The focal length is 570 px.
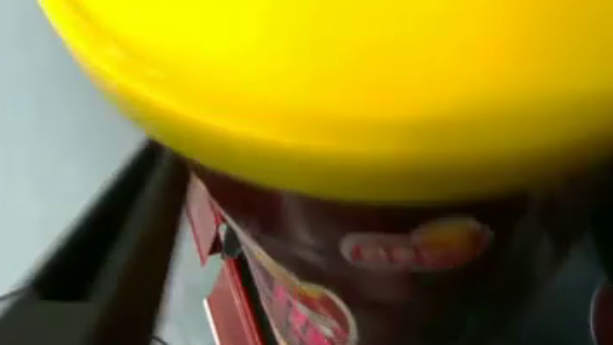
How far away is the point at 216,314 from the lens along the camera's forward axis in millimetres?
280

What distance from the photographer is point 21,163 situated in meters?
1.350

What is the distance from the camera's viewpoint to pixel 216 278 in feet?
0.945

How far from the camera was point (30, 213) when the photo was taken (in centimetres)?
128.3

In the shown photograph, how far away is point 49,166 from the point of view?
4.367ft

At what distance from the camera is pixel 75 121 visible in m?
1.379

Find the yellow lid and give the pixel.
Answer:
(410, 0)

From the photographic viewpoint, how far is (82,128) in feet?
4.484

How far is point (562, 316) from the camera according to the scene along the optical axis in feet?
0.767

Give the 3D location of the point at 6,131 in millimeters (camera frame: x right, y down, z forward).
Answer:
(-726, -98, 1402)
